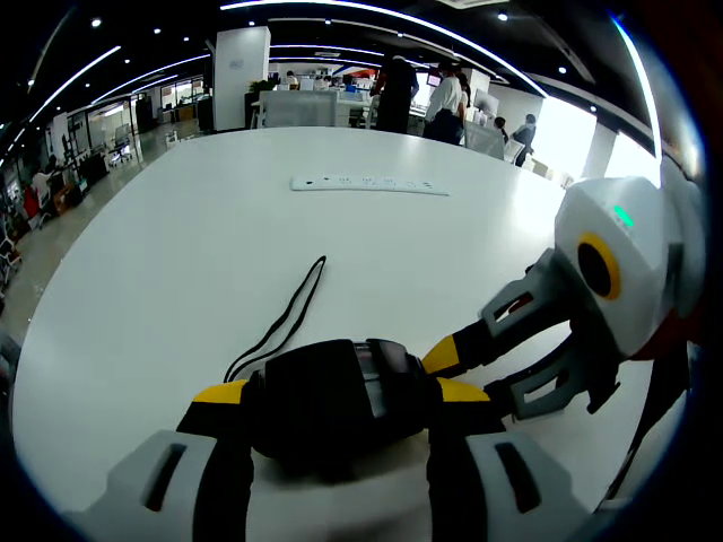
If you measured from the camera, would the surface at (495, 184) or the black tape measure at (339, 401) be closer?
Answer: Pretty sure it's the black tape measure at (339, 401).
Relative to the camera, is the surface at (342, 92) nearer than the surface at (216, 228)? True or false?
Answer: false
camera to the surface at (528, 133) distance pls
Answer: It's 2.47m away.
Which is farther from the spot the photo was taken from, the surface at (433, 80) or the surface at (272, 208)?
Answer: The surface at (433, 80), it's more distant.
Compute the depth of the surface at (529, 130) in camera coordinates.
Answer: 2.45m, roughly.
